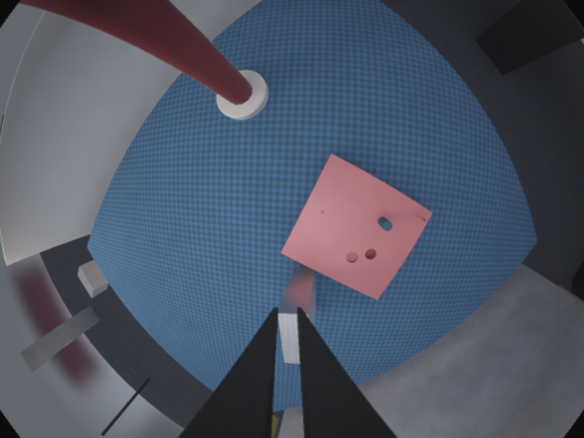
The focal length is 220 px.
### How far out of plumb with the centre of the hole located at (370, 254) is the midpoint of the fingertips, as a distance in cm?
Around 11 centimeters.

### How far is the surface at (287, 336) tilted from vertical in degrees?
Around 90 deg.

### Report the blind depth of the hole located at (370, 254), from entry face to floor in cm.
Around 2 centimeters.

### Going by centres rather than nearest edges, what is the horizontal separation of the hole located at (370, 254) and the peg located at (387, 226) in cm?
Around 6 centimeters.

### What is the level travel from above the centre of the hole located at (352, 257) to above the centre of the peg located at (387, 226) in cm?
Around 7 centimeters.

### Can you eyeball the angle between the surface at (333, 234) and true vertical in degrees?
Around 90 deg.

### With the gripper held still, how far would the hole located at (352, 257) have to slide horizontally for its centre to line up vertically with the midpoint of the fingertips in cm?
Around 8 centimeters.

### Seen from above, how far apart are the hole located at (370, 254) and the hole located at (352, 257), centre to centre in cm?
Around 3 centimeters.

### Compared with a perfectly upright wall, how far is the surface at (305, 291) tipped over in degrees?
Around 0 deg.

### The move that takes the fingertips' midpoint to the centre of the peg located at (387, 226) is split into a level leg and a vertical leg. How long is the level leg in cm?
Around 11 centimeters.

